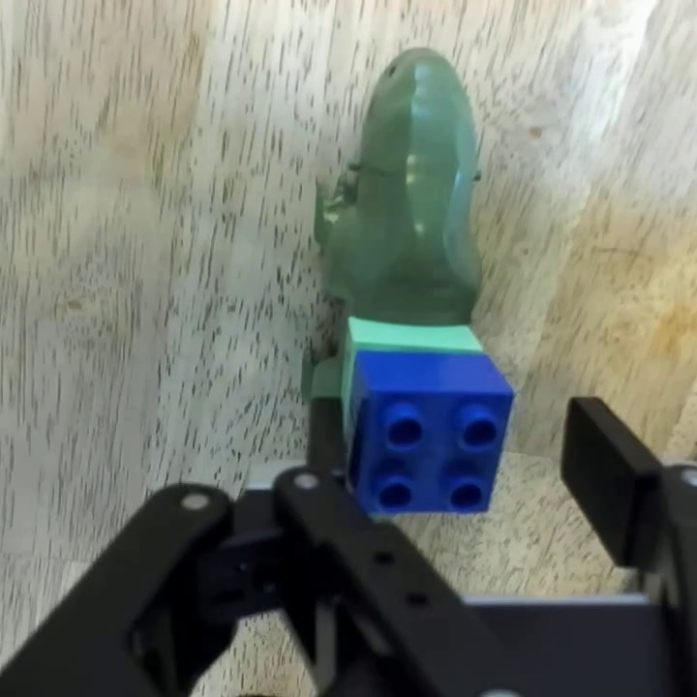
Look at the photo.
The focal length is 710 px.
the blue plastic block near (430, 398) grip opening: 3.2 centimeters
camera range to the blue plastic block near (430, 398): 15.0 centimeters
